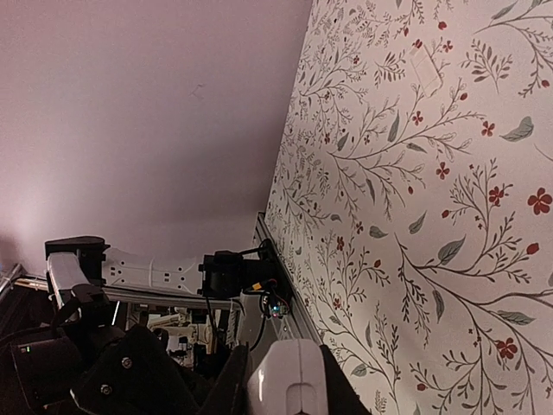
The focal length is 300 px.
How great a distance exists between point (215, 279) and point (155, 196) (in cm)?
30.6

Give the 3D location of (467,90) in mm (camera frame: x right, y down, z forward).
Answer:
(152, -93, 190)

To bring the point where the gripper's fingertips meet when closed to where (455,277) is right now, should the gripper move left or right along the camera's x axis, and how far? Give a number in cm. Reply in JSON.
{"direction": "right", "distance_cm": 13.4}

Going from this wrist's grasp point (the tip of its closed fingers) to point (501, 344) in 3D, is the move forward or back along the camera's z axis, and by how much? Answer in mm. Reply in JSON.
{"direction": "forward", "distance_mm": 48}

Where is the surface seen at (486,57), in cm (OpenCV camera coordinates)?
(16.1, -11.5, 16.9)

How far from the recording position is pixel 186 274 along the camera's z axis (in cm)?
50.9

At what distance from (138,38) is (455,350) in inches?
29.48

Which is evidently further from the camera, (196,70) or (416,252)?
(196,70)

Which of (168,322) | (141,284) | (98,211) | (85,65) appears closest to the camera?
(141,284)

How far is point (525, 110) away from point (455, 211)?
3.72 inches

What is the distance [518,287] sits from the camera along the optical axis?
0.455 feet

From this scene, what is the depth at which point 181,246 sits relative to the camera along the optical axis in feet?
2.511

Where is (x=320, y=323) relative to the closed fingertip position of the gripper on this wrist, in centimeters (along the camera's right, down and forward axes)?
(5.8, 11.2, 29.8)

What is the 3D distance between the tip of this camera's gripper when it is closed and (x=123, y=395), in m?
0.107

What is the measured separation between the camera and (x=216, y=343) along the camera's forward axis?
1.355 m

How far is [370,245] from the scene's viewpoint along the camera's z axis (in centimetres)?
30.7

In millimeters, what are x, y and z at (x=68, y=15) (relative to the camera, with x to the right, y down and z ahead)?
(-482, -440, 459)

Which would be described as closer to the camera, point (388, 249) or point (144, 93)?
point (388, 249)

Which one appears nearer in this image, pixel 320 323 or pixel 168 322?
pixel 320 323

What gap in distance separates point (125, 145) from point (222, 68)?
0.290 metres

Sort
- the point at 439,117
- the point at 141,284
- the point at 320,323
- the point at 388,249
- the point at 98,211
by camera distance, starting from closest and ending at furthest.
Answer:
the point at 439,117, the point at 388,249, the point at 320,323, the point at 141,284, the point at 98,211

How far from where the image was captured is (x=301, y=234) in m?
0.490

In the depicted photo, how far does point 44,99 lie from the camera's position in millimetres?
523

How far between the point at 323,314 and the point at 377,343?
12.3 cm

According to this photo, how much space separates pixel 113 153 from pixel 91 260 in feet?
0.941

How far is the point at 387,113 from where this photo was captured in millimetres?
296

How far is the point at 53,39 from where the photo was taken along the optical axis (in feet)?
1.543
